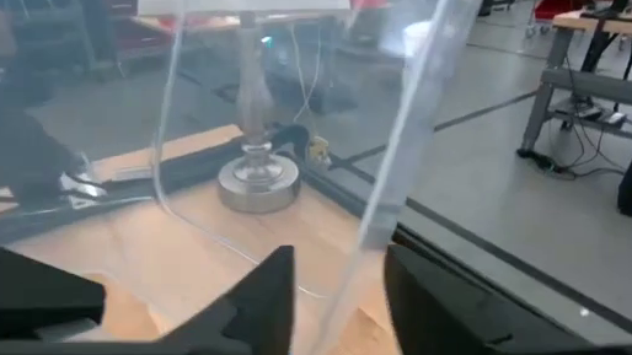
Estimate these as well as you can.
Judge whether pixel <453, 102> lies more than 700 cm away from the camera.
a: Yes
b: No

b

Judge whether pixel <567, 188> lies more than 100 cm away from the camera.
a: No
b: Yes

b

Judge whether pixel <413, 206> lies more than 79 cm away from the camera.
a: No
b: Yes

b

